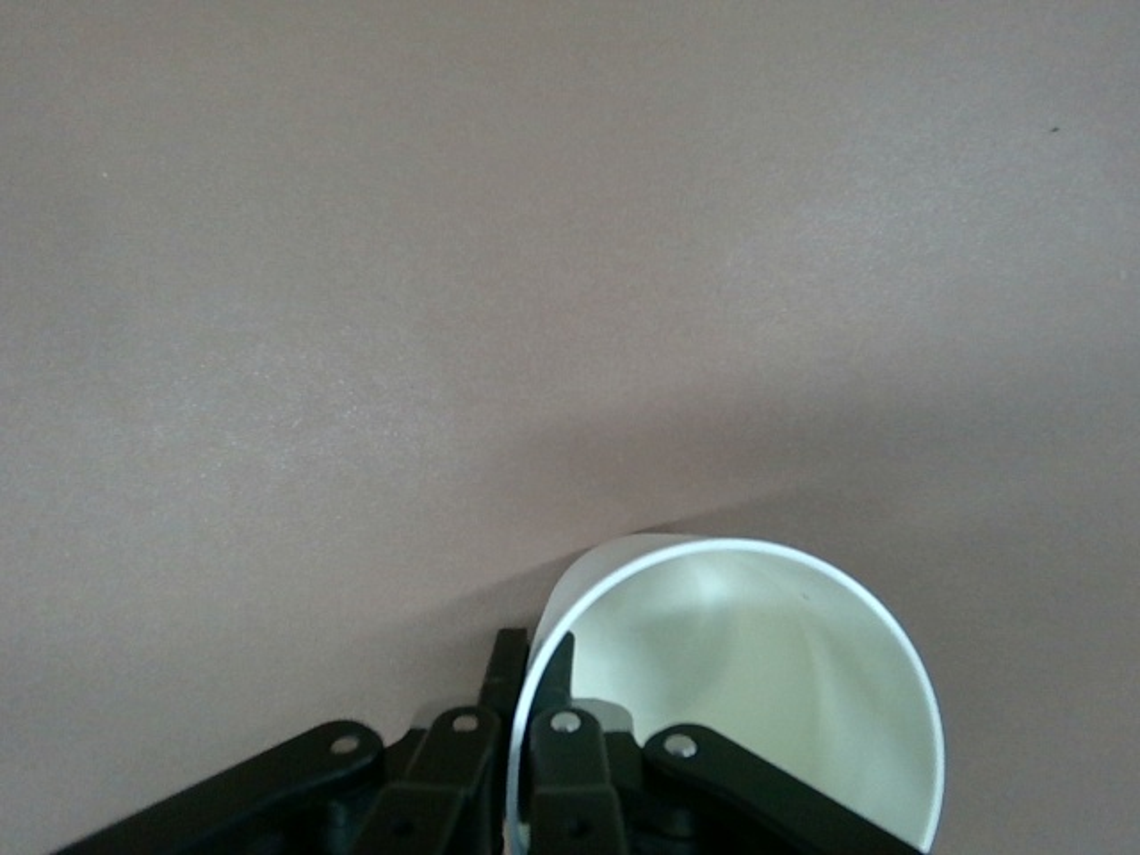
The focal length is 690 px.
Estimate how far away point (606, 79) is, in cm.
20.4
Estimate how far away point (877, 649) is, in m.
0.14
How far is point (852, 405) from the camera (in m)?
0.21
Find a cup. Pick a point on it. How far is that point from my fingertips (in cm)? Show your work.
Where the fingertips would meet: pixel (532, 696), depth ~ 16.4 cm
Cup: pixel (745, 640), depth ~ 19.0 cm
Forward = object depth - fingertip depth = 19.0 - 16.4 = 2.6 cm
Right of the fingertips ~ 5.7 cm
Down from the fingertips ~ -0.6 cm
Total distance = sqrt(forward**2 + right**2 + down**2) = sqrt(2.6**2 + 5.7**2 + (-0.6)**2) = 6.3 cm
